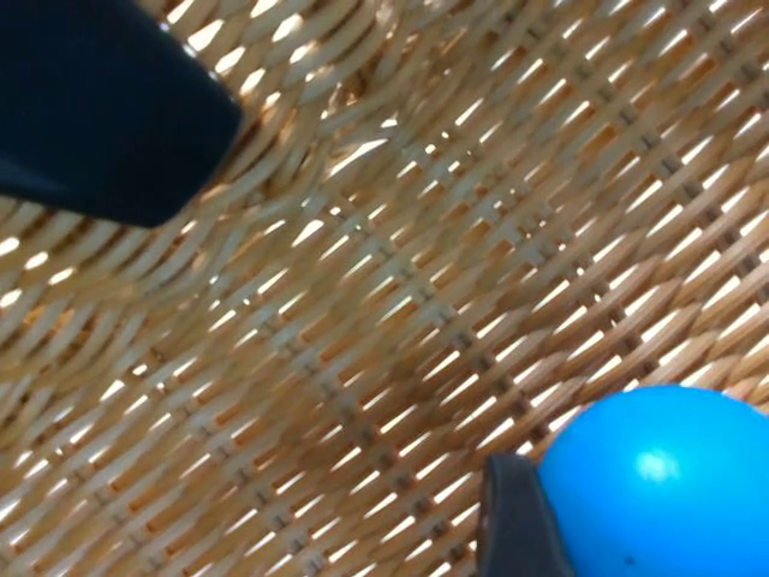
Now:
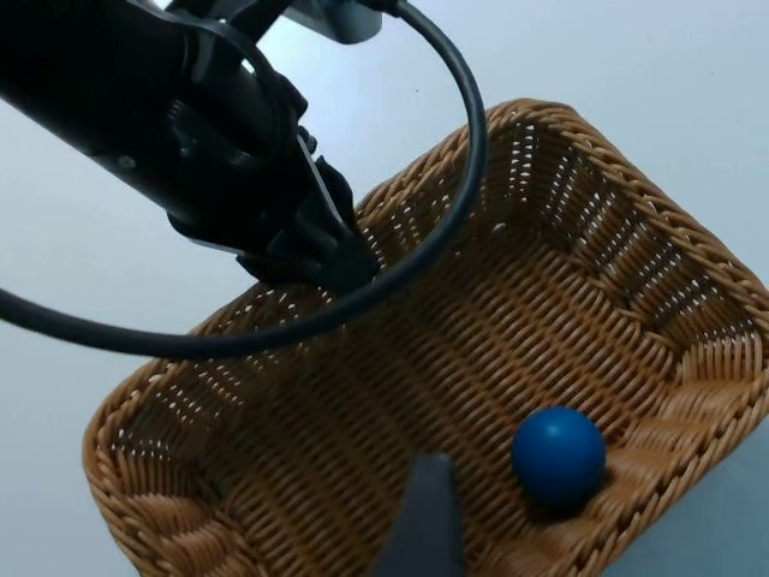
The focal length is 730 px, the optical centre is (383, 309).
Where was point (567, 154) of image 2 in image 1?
out of view
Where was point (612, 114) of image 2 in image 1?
out of view
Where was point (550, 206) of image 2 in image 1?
out of view
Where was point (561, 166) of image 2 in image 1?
out of view
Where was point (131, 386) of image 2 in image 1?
out of view
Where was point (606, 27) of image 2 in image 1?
out of view
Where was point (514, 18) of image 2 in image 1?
out of view
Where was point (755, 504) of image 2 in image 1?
out of view
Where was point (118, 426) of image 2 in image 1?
out of view
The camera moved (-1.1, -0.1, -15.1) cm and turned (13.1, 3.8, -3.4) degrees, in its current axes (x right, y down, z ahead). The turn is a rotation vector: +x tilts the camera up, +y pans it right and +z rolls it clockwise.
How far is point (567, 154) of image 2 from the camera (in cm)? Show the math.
Same point in image 1: out of view, so can't triangulate
Depth by eye ≈ 38.3 cm
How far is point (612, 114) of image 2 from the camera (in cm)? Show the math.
Same point in image 1: out of view, so can't triangulate
Depth by eye ≈ 45.7 cm
